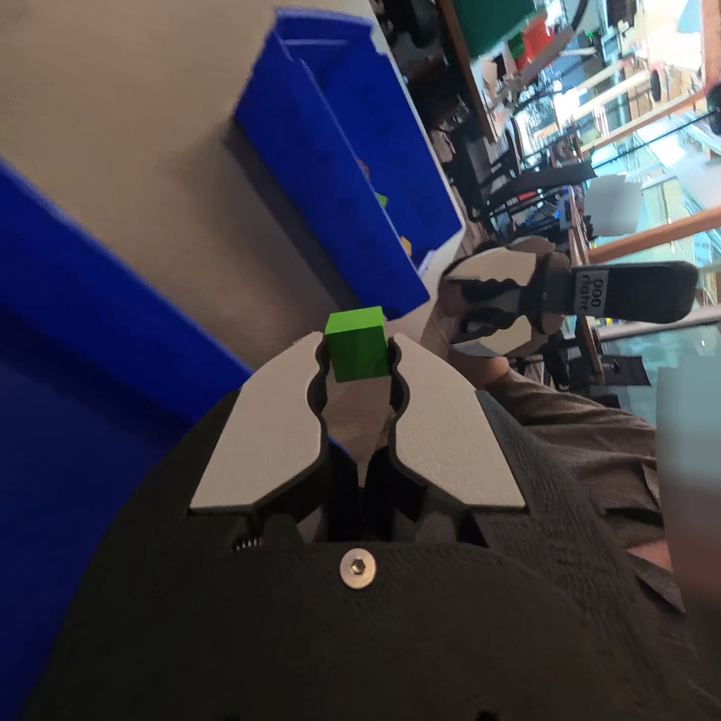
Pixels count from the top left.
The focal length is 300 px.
What's the depth to the green block at column 357, row 353?
A) 54.3 centimetres B) 12.6 centimetres C) 33.4 centimetres D) 20.5 centimetres
B
How far would I have to move to get from pixel column 486, row 514 to the green block at column 357, row 353 in a straight line?
A) 16.9 centimetres B) 7.8 centimetres
B
What distance is pixel column 178, row 370 from the camera at?
A) 61.5 centimetres B) 17.9 centimetres C) 40.8 centimetres D) 27.0 centimetres
B
Tell me the distance between the camera and pixel column 8, row 162.
A) 18.4 centimetres B) 78.4 centimetres C) 48.4 centimetres D) 29.8 centimetres
A
